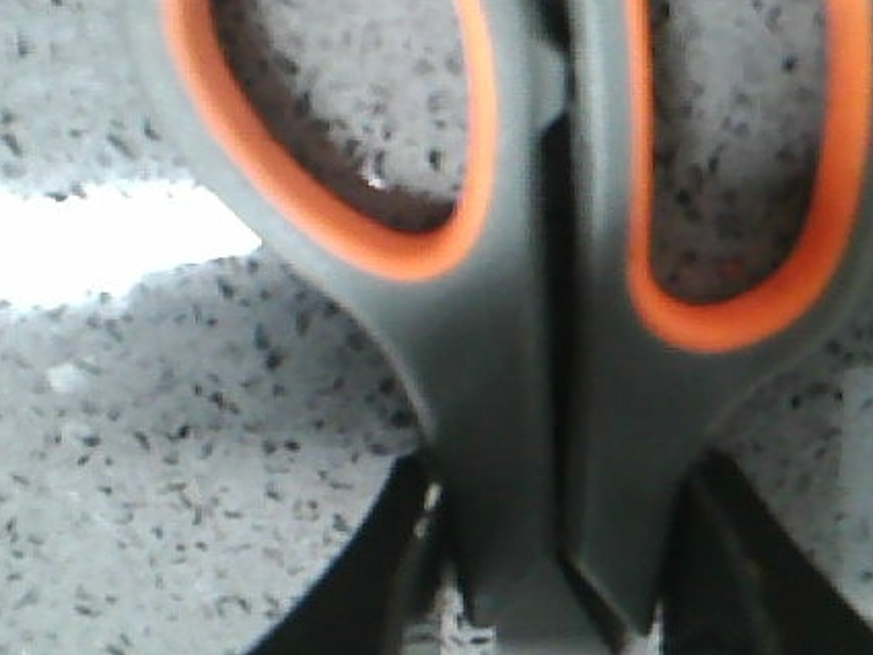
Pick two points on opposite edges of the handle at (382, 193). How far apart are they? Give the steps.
Real size ≈ 3.2 cm
Endpoints: (285, 256), (555, 83)
Size in the image = √((555 - 285)² + (256 - 83)²) = 321 px
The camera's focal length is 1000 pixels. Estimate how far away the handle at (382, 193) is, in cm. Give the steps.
Depth = focal length · real size / size in the image = 1000 · 3.2 / 321 = 10.0 cm
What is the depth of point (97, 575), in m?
0.13
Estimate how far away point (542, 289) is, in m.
0.10
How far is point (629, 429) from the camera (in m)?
0.10
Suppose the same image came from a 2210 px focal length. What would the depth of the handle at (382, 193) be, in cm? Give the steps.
Depth = focal length · real size / size in the image = 2210 · 3.2 / 321 = 22.0 cm
